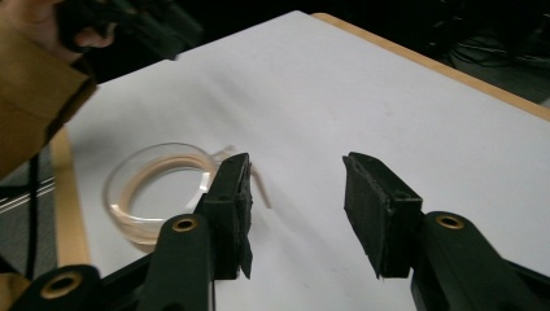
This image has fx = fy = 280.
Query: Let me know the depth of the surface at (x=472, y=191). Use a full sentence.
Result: From the viewpoint of this photo, the surface at (x=472, y=191) is 28.1 cm away.
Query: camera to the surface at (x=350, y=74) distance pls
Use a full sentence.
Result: The surface at (x=350, y=74) appears at a camera distance of 43.6 cm.
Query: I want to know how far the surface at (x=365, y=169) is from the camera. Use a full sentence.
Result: In this image, the depth of the surface at (x=365, y=169) is roughly 8.6 cm.
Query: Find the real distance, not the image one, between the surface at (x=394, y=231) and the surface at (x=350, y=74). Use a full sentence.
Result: Taking depth into account, the surface at (x=394, y=231) and the surface at (x=350, y=74) are 40.3 cm apart.
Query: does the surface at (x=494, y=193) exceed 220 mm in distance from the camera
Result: yes
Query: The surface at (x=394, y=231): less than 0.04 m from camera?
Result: no
